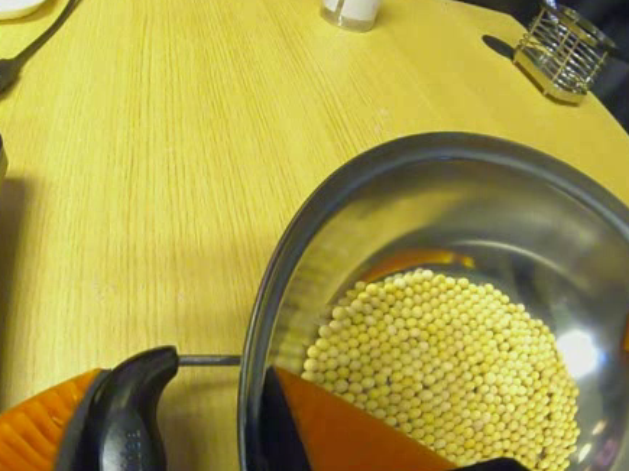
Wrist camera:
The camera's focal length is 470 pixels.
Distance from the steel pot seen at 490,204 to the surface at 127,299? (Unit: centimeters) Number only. 18.5
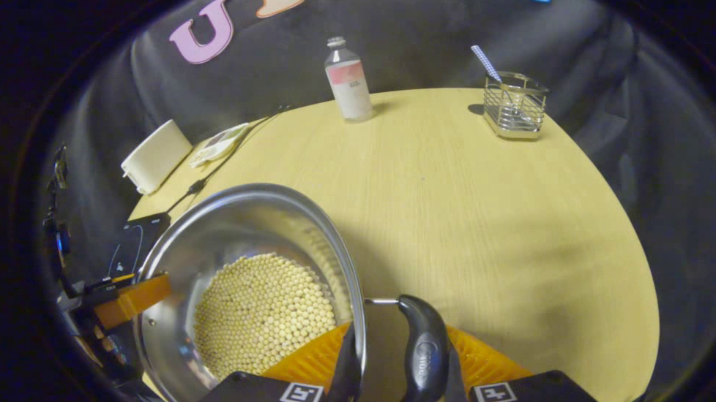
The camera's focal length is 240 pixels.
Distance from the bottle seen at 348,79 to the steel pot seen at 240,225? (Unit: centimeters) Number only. 30.5
